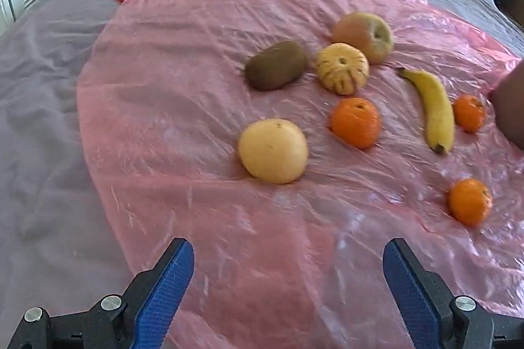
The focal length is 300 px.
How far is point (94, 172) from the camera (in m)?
0.181
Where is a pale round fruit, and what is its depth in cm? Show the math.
Position in the image: (272, 146)
Edge pixels: (237, 151), (308, 151)
Size in the image = 308 − 237 = 71 px
Actual size ≈ 5.2 cm
Depth = focal length × actual size / size in the image = 300 × 5.2 / 71 = 22.0 cm
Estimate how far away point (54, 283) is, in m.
0.143
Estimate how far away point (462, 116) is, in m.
0.312
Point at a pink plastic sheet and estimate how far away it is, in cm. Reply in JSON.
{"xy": [288, 318], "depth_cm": 15.9}
